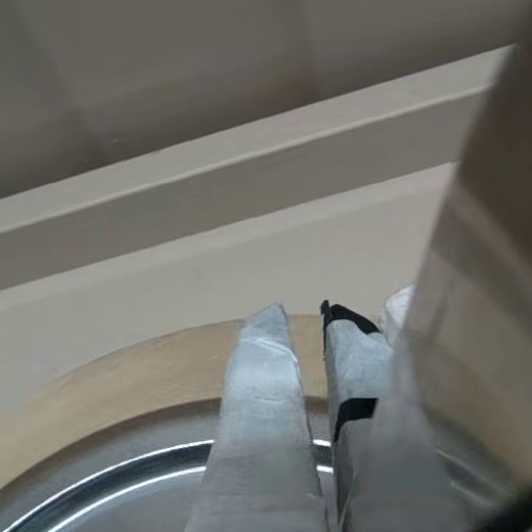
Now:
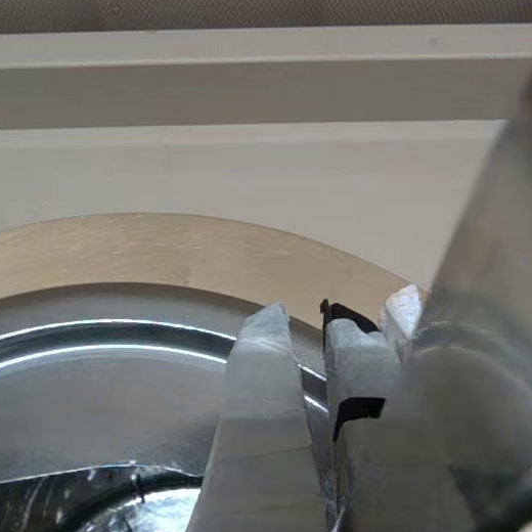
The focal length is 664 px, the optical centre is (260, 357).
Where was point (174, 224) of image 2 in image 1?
[217, 333]
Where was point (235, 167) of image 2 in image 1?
[265, 259]
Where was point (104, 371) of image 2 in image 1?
[179, 500]
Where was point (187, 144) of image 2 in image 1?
[214, 249]
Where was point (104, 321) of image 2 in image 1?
[168, 449]
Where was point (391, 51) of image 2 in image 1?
[393, 108]
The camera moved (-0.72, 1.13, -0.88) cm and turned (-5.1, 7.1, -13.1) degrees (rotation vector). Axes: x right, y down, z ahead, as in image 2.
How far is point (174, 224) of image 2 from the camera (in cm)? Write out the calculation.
Match in image 1: (217, 333)
Lens distortion: small
Corrected for the turn = (217, 333) rotated by (5.1, -7.1, 13.1) degrees = (147, 254)
Shift in y = 254 - 224 = 30 px
Pixels from centre = 254 - 357 = -103 px
Depth = (focal length * move down - pixels from centre * move ahead) / shift = (664 * 1.13 - (-103) * (-0.88)) / 30 = (750.32 - 90.64) / 30 = 659.68 / 30 = 22.0 cm
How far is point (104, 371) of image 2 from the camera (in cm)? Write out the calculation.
Match in image 1: (179, 500)
Lens distortion: small
Corrected for the turn = (179, 500) rotated by (5.1, -7.1, 13.1) degrees = (72, 411)
Shift in y = 411 - 371 = 40 px
Pixels from centre = 411 - 357 = 54 px
Depth = (focal length * move down - pixels from centre * move ahead) / shift = (664 * 1.13 - 54 * (-0.88)) / 40 = (750.32 - (-47.52)) / 40 = 797.84 / 40 = 19.9 cm
